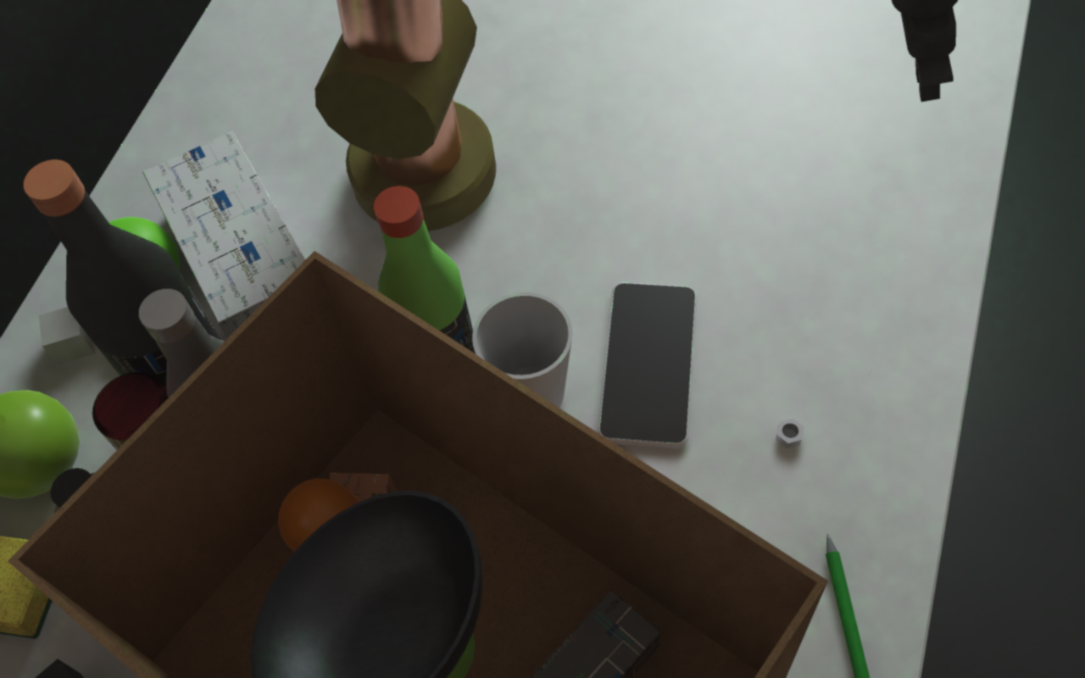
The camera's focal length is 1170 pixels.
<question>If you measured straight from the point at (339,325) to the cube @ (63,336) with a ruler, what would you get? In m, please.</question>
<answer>Approximately 0.288 m</answer>
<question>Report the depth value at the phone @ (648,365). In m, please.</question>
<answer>Approximately 0.946 m</answer>
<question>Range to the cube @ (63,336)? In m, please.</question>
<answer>Approximately 0.970 m</answer>
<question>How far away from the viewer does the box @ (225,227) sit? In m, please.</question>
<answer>Approximately 0.976 m</answer>
